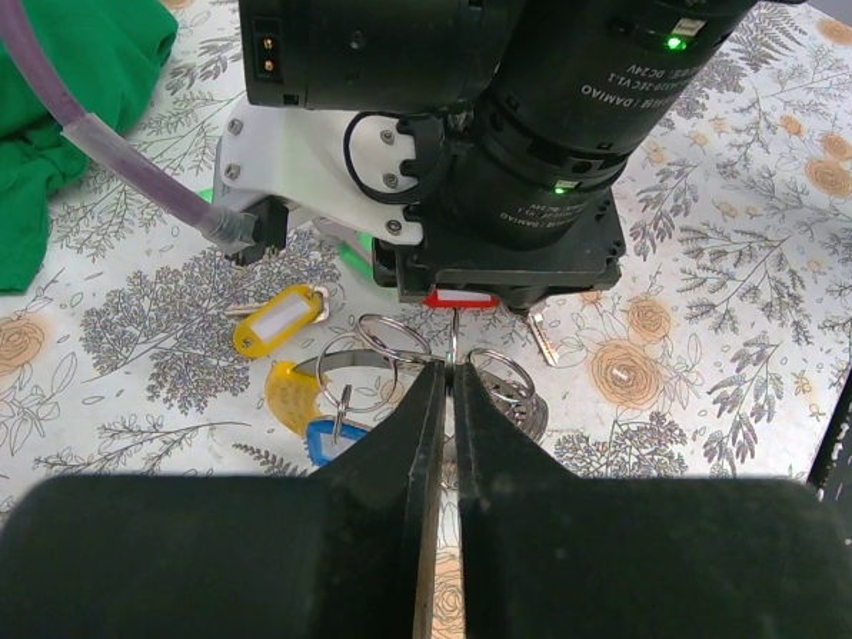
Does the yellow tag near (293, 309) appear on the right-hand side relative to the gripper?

no

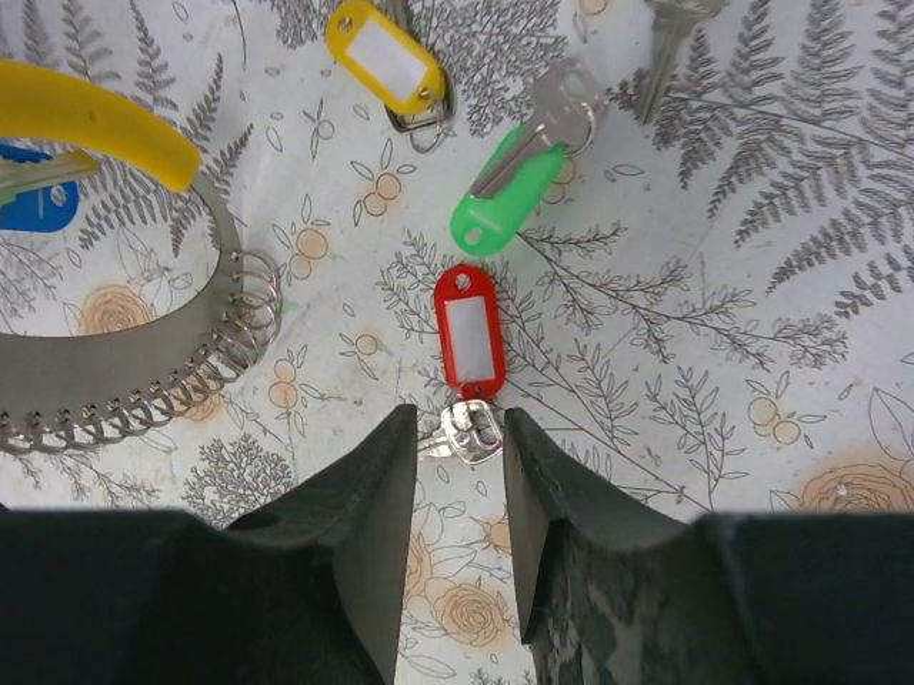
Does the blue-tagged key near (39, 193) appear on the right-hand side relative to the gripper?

no

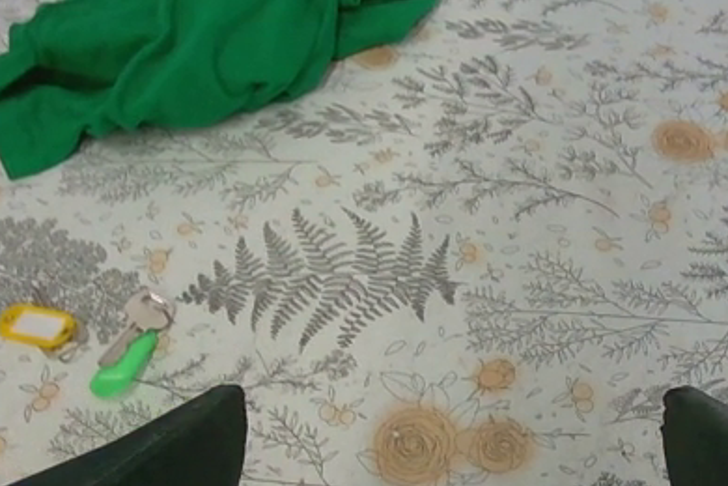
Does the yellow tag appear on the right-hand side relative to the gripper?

no

